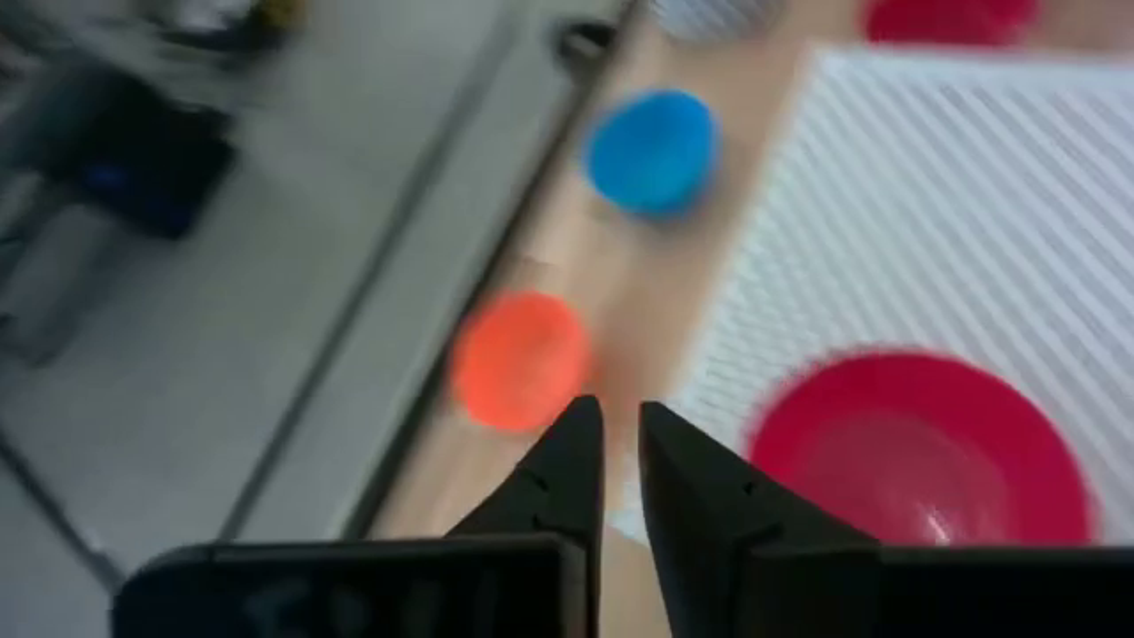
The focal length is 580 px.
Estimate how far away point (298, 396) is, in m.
1.780
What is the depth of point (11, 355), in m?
2.277
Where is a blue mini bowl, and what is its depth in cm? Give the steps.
Pixel: (651, 151)
Edges: (618, 206), (692, 96)
Size in the image = sqrt((692 - 618)^2 + (206 - 96)^2) = 133 px
Actual size ≈ 11.7 cm
Depth = focal length * actual size / size in the image = 580 * 11.7 / 133 = 51.0 cm
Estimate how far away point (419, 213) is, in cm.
189.9
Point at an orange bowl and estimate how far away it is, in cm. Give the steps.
Pixel: (521, 353)
Edges: (468, 412), (570, 310)
Size in the image = sqrt((570 - 468)^2 + (412 - 310)^2) = 144 px
Actual size ≈ 11.9 cm
Depth = focal length * actual size / size in the image = 580 * 11.9 / 144 = 47.9 cm
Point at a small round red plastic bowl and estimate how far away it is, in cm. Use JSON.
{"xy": [899, 436], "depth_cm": 24.8}
